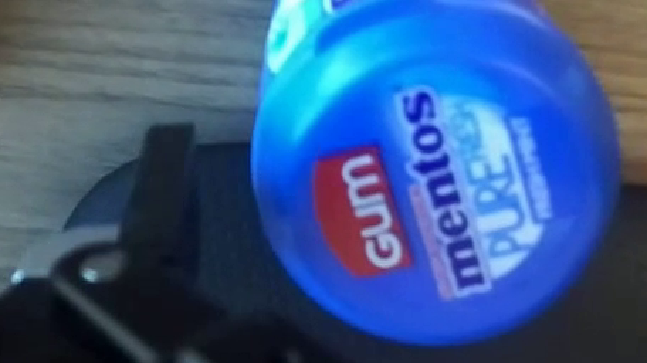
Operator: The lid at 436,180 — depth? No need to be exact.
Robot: It's 15 cm away.
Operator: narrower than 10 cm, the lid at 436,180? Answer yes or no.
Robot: yes
